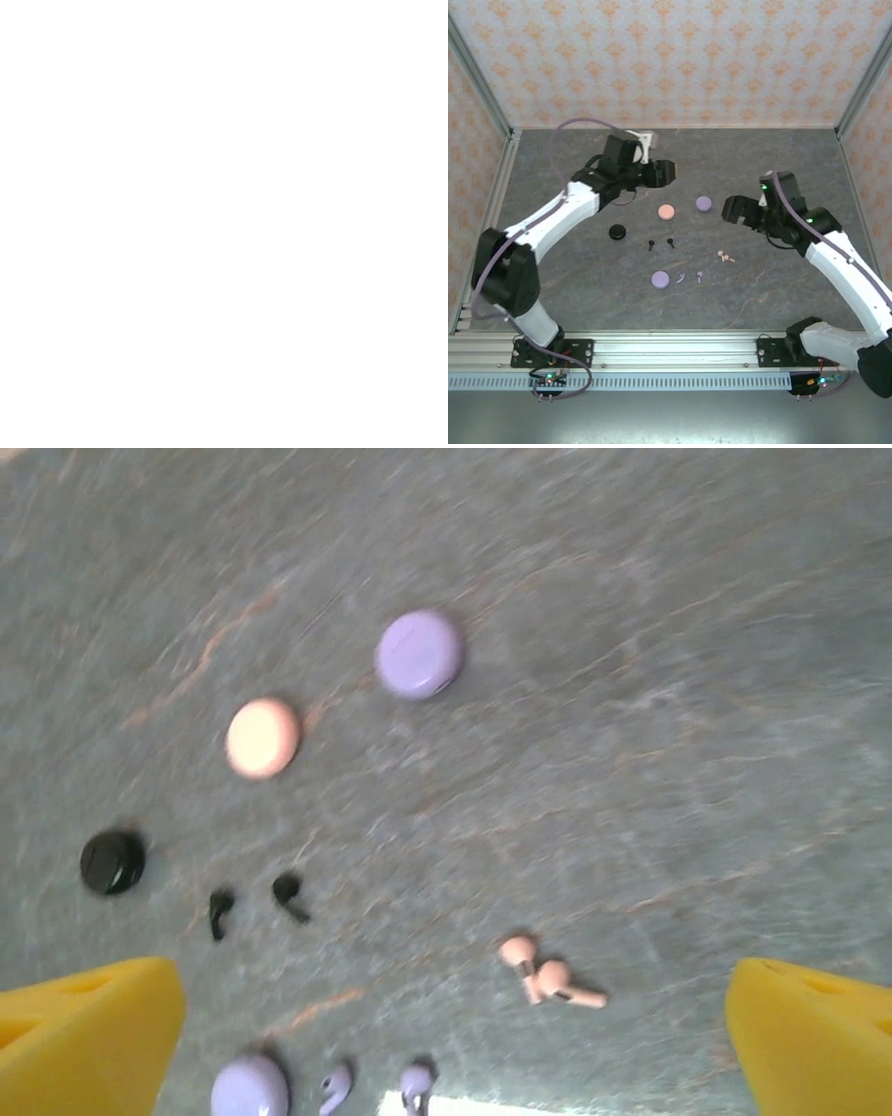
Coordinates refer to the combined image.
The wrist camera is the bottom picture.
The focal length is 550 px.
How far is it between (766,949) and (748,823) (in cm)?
5.5

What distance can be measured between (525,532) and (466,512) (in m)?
0.04

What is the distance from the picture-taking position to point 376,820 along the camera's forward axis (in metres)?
0.32

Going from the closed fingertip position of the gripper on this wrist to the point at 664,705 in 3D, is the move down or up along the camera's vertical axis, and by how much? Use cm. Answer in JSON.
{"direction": "up", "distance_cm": 7.0}

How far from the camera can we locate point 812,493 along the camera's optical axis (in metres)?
0.25

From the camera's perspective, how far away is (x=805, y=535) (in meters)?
0.25

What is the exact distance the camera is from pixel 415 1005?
0.29m

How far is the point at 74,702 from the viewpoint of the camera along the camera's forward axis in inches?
17.73

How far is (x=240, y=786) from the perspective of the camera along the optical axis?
14.33 inches

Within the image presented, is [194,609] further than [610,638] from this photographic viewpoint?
Yes

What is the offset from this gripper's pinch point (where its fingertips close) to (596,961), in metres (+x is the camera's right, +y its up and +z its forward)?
(0.068, -0.053, 0.166)

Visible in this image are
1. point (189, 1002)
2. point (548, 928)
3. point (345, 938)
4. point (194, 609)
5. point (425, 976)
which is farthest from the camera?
point (194, 609)

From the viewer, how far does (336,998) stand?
1.025 feet

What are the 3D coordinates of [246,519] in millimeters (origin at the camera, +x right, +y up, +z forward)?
(-151, 190, 397)

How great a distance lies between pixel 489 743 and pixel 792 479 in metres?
0.19

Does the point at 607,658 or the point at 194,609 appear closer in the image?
the point at 607,658

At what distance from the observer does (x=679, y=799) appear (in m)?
0.25

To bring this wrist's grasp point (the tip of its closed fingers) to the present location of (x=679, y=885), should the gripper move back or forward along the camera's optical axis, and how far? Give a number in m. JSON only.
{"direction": "forward", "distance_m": 0.156}

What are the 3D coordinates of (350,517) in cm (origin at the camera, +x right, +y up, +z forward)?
(-6.7, 17.2, 35.8)

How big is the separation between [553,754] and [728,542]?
0.433 feet

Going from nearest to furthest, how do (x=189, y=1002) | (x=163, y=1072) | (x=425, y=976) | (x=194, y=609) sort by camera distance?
(x=163, y=1072), (x=425, y=976), (x=189, y=1002), (x=194, y=609)

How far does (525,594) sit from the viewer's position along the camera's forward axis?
300mm

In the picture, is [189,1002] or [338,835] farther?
[189,1002]

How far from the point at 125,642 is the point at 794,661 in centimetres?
46.0

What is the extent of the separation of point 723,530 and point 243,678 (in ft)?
1.00

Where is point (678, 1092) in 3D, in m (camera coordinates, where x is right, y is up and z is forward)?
(0.100, -0.139, 0.238)

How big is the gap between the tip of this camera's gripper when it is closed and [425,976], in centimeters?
21.2
